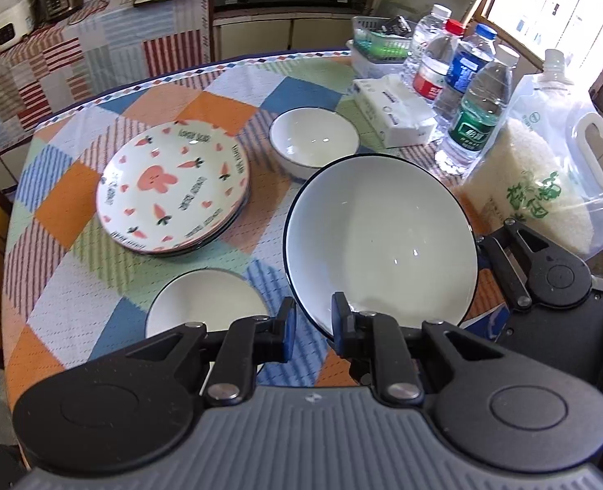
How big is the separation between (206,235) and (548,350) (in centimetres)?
30.3

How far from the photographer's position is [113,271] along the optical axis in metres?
0.326

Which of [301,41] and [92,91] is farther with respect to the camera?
[301,41]

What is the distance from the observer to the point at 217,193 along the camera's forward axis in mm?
361

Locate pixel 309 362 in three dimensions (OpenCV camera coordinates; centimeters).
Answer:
(0.8, 12.2, 30.2)

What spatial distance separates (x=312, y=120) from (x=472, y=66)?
0.821 feet

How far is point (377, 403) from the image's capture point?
0.190ft

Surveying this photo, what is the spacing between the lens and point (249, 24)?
1.047m

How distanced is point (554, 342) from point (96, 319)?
41.3 cm

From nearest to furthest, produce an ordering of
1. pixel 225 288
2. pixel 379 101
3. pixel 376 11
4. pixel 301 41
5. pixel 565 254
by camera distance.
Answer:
1. pixel 565 254
2. pixel 225 288
3. pixel 379 101
4. pixel 376 11
5. pixel 301 41

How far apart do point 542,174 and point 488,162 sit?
3.47 inches

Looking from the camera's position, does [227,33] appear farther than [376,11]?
Yes

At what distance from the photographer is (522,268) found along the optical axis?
0.151m

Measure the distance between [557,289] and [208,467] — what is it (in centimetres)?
17.6

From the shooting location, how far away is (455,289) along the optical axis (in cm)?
16.5

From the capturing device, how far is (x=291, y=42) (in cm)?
119.8

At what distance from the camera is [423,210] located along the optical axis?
0.595 ft

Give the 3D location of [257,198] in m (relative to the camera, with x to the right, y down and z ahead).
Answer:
(-0.058, -0.060, 0.393)

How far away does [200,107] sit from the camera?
0.475 metres

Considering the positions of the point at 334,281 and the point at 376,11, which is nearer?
the point at 334,281

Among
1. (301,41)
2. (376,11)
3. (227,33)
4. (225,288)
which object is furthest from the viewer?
(301,41)

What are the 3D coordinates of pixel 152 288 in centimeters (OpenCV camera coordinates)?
(-17.2, 5.1, 32.4)

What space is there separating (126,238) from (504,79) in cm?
50.5
